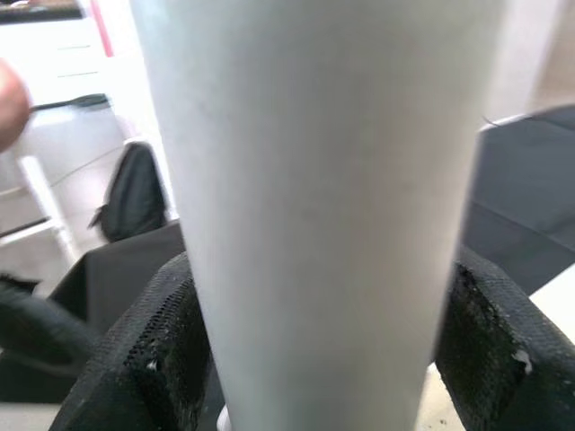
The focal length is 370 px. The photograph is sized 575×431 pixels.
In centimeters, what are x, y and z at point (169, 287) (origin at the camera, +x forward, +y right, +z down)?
(6.8, -2.3, 1.4)

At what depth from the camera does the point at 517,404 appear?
0.058 metres

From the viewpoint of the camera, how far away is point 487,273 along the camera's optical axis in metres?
0.068

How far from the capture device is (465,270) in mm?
69

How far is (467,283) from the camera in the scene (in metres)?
0.067

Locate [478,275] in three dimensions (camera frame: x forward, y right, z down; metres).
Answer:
(0.068, 0.035, 0.012)

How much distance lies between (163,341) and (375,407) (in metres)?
0.038

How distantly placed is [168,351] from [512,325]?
0.057m

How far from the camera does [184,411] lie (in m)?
0.061

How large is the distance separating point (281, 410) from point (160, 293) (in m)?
0.030

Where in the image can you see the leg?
[314,206]

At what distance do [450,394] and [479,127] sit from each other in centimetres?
5.6

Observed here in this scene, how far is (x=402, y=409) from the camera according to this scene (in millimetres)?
65

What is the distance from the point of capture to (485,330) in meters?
0.063

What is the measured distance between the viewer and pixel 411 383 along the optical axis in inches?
2.42
